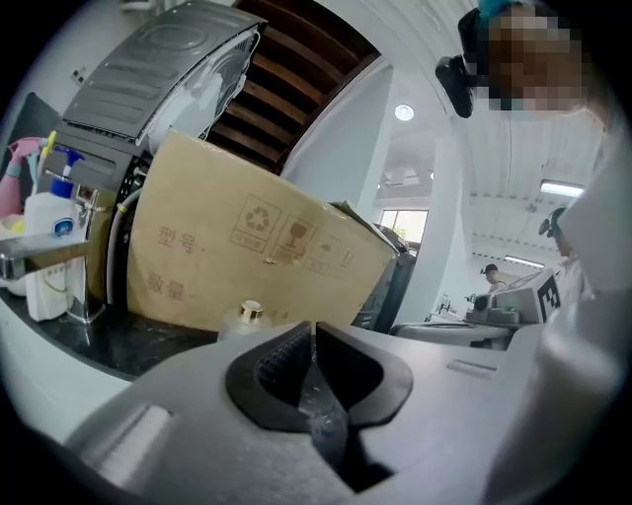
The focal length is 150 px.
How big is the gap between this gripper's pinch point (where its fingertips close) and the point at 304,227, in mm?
151

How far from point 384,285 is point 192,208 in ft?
3.789

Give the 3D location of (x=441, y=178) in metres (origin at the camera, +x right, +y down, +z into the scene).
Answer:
(1.171, -0.675, 1.046)

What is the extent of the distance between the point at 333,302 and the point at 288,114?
175.4 cm

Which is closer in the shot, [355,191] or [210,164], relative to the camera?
[210,164]

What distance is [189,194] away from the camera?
5.87 inches

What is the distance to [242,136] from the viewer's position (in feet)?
4.540

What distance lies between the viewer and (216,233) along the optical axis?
0.580 ft

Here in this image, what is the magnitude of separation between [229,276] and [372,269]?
12.11 inches

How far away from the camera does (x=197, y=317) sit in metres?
0.191

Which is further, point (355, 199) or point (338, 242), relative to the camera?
point (355, 199)

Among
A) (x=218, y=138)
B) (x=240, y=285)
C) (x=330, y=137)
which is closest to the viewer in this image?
(x=240, y=285)

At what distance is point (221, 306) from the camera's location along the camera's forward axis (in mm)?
206

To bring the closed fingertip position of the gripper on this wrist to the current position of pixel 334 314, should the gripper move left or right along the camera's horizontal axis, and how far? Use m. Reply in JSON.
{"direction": "right", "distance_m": 0.038}

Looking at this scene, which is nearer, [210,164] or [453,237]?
[210,164]

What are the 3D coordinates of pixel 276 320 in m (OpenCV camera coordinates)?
(-0.071, 0.130, 0.261)

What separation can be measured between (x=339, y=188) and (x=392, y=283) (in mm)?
928

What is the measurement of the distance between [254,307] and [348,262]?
0.638 ft

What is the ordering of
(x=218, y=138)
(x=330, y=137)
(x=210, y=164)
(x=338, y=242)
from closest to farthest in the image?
(x=210, y=164) < (x=338, y=242) < (x=330, y=137) < (x=218, y=138)

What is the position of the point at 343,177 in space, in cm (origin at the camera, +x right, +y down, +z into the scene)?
(15.7, -41.1, 76.8)

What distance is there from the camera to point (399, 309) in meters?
1.120

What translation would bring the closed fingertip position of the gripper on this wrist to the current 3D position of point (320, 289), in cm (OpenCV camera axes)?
(0.3, 2.2, 17.4)

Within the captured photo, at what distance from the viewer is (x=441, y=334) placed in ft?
0.290

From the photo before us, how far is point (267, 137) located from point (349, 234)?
184.8cm

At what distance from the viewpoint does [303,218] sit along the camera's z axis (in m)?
0.223

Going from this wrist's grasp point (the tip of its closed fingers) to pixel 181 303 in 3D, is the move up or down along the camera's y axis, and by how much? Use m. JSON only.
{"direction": "down", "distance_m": 0.027}

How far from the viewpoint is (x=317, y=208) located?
0.228 meters
